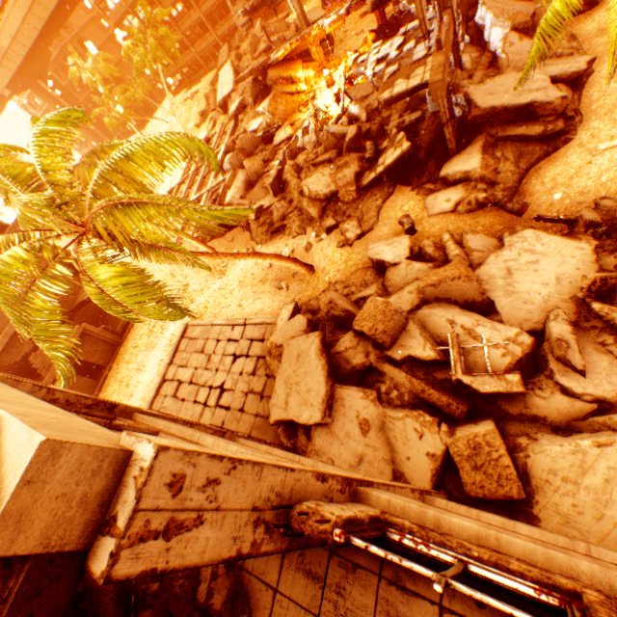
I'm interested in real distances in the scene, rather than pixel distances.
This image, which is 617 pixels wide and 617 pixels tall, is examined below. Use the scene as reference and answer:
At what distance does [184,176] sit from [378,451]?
34.3 meters

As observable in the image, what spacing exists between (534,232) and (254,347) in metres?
11.9

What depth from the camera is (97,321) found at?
27.5 metres

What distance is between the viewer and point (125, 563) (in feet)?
4.84

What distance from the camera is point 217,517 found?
191 cm

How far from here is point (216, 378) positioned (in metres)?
15.2

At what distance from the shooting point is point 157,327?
2189cm

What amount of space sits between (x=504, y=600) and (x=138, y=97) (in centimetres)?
6256

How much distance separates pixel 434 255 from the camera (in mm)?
11352

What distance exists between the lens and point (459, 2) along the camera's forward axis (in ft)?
50.8

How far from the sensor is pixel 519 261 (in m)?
9.59

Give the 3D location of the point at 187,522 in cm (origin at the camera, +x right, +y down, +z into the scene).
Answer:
(-68, 121, 174)

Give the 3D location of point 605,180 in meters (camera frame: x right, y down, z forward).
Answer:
(10.02, -4.31, 10.40)

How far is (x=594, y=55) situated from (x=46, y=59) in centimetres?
7088

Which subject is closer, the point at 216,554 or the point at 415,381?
the point at 216,554

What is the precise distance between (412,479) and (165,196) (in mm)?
11198

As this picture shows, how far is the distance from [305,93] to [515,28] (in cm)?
1446

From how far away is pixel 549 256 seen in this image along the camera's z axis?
9.37 meters

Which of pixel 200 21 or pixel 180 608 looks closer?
pixel 180 608

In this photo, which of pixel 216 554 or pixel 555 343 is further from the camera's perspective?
pixel 555 343

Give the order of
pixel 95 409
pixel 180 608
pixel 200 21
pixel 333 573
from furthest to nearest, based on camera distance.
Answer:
pixel 200 21
pixel 95 409
pixel 180 608
pixel 333 573

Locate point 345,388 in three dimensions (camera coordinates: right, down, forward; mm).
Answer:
(1119, 2399, 9305)

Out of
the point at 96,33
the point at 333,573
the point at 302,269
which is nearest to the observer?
the point at 333,573
